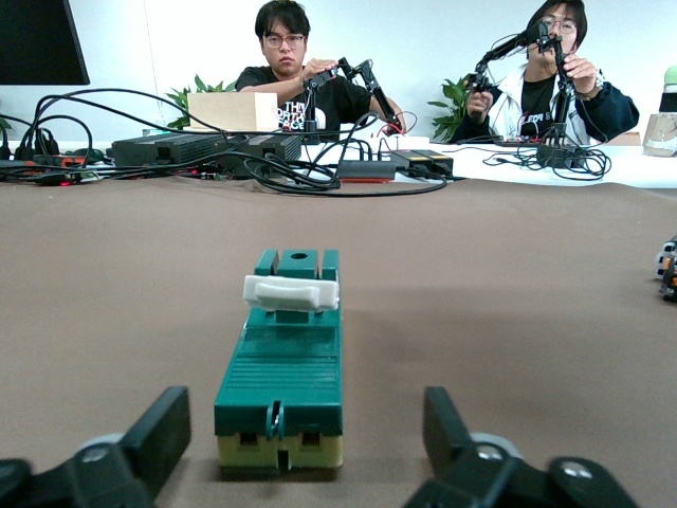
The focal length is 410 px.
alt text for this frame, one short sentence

A robot gripper faces a part on a brown tabletop while two people handle black robot arms behind it.

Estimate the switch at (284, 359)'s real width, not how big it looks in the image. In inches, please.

1.7 inches.

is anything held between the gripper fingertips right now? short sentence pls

No, the fingers aren't gripping anything.

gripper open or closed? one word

Open

